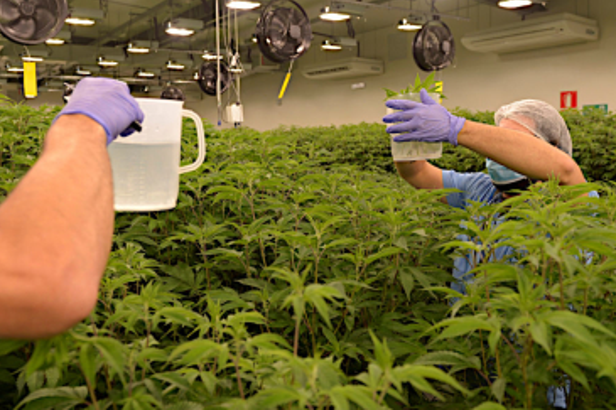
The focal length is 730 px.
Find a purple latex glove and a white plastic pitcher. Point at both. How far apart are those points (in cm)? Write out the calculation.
Purple latex glove: pixel (105, 105), depth ~ 102.9 cm
White plastic pitcher: pixel (152, 157), depth ~ 123.4 cm
Gap across the image ~ 7.4 cm
Depth gap = 123.4 - 102.9 = 20.5 cm
Straight-line distance = sqrt(gap across the image**2 + depth gap**2) = sqrt(7.4**2 + 20.5**2) = 21.8 cm
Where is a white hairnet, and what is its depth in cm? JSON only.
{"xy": [539, 122], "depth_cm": 189.6}
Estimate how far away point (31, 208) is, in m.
0.861
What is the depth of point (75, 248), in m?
0.854
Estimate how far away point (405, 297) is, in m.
1.313
